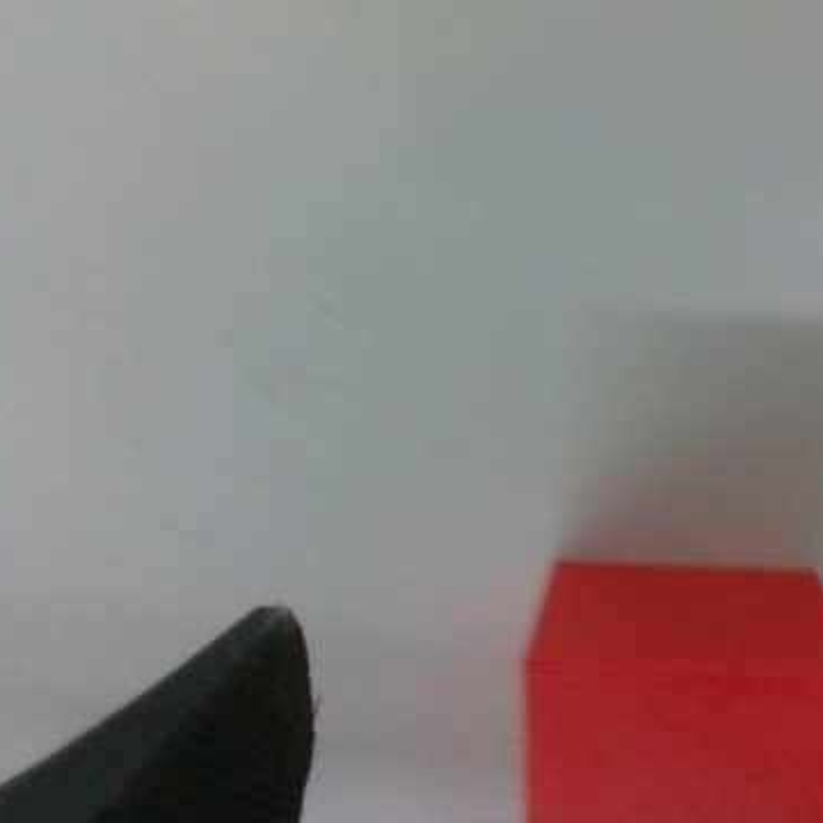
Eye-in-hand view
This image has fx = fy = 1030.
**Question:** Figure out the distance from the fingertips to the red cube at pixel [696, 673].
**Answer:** Close to 32 millimeters.

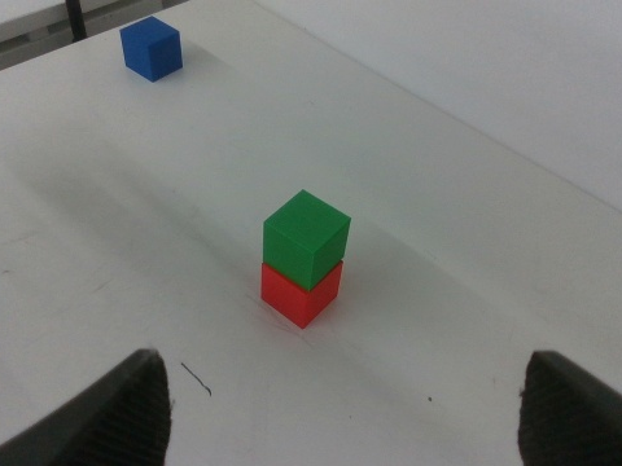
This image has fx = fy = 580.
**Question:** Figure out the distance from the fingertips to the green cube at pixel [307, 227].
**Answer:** Close to 336 millimeters.

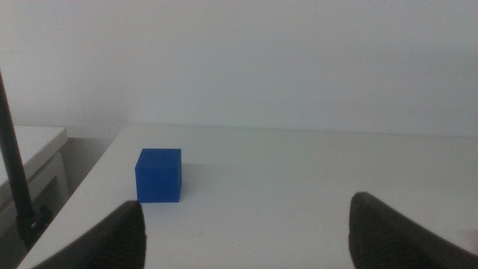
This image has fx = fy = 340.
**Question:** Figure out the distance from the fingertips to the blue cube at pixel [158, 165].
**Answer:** Close to 317 millimeters.

